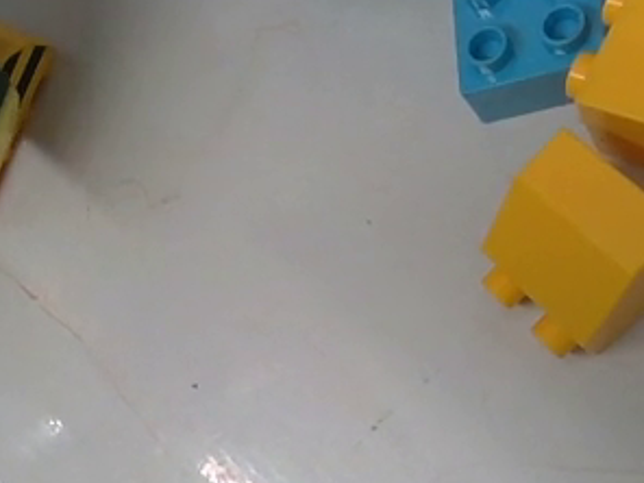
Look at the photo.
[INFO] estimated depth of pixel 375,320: 0.219 metres
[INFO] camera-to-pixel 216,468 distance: 0.228 metres
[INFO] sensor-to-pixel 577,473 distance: 0.190 metres
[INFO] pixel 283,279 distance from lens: 0.234 metres
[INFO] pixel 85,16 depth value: 0.290 metres
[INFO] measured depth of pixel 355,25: 0.243 metres
